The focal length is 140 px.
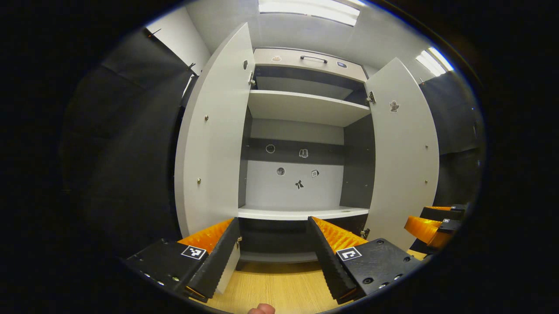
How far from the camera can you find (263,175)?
614 millimetres

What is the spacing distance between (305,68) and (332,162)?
48.2cm

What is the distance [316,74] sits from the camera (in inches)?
16.47

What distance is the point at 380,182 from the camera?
1.152ft

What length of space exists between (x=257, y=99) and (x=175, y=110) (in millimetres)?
633

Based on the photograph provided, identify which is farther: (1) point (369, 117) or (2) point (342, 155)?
(2) point (342, 155)

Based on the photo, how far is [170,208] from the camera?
0.59m

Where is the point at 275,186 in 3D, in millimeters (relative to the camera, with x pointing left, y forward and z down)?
(12, 620, 140)

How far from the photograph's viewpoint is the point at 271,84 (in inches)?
20.00

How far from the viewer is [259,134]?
602 millimetres

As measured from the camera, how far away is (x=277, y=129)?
605 millimetres

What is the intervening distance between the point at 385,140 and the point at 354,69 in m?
0.36

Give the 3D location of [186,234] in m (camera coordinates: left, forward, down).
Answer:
(0.106, 0.112, 0.099)

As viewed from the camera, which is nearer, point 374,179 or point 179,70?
point 374,179

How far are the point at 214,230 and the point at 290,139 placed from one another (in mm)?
545

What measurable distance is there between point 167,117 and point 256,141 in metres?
0.57

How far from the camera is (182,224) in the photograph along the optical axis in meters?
0.11

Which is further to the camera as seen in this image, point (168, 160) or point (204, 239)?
point (168, 160)

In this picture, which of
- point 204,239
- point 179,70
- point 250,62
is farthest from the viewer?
point 179,70

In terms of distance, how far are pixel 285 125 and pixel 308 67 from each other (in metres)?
0.30

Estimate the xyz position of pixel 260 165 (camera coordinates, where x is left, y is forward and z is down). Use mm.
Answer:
(78, 611, 34)

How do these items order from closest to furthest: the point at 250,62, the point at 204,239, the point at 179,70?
1. the point at 204,239
2. the point at 250,62
3. the point at 179,70

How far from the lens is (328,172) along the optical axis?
632 mm
